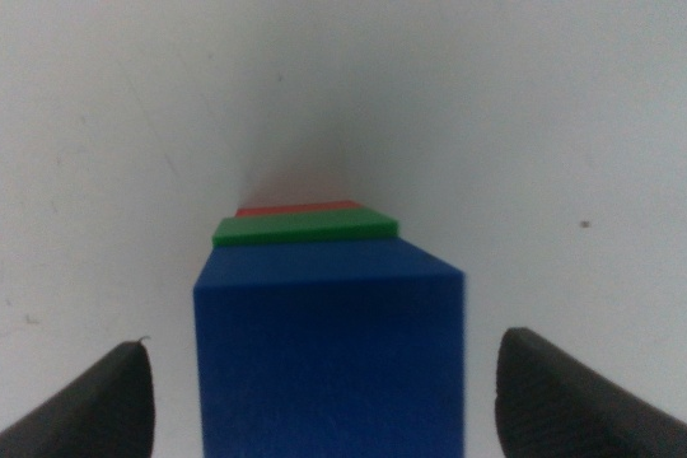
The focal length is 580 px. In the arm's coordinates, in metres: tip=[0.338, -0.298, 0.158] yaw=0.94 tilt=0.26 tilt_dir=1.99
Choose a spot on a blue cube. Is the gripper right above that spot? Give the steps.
Blue cube: at (328, 317)
Where the gripper would land: (313, 346)
Offset right in the image ≈ 0.004 m
Offset up in the image ≈ 0.007 m
Image right, in the arm's axes = (cos(yaw), sin(yaw)) = (cos(0.94), sin(0.94)) = (0.590, 0.808)
Image up, in the arm's axes = (-sin(yaw), cos(yaw)) = (-0.808, 0.590)
Move = offset right × image right + offset up × image up = 0.004 × (0.590, 0.808) + 0.007 × (-0.808, 0.590) = (-0.003, 0.007) m
Goal = tip + move = (0.338, -0.298) + (-0.003, 0.007) = (0.335, -0.291) m
Length of the move = √((-0.003)² + 0.007²) = 0.008 m
Lined up (within 0.02 m)? 0.008 < 0.02, so yes
